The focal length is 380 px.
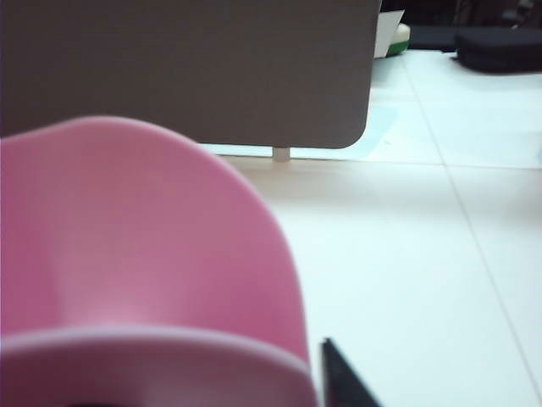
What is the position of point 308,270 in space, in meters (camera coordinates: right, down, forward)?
(0.028, 0.059, 0.335)

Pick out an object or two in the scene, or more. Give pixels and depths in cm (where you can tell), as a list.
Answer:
- pink handle (145, 255)
- black bag (500, 50): 72.6 cm

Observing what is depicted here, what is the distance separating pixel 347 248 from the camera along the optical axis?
1.166ft

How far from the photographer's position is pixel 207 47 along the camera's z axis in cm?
41.5

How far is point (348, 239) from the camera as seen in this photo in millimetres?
365

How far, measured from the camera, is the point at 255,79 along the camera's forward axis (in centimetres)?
42.8

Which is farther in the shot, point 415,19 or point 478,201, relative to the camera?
point 415,19

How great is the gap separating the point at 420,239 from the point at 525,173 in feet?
0.630

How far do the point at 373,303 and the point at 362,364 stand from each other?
2.16 inches

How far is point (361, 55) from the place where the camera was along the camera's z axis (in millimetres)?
404

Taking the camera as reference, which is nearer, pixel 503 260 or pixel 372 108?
pixel 503 260

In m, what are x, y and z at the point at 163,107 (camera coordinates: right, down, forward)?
(-0.133, -0.113, 0.460)

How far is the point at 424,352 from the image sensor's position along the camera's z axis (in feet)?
0.877

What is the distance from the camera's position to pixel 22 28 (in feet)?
1.404

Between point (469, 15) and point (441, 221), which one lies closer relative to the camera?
point (441, 221)

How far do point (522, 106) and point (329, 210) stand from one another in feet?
1.411

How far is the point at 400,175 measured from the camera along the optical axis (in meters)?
0.458

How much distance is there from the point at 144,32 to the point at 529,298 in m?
0.439
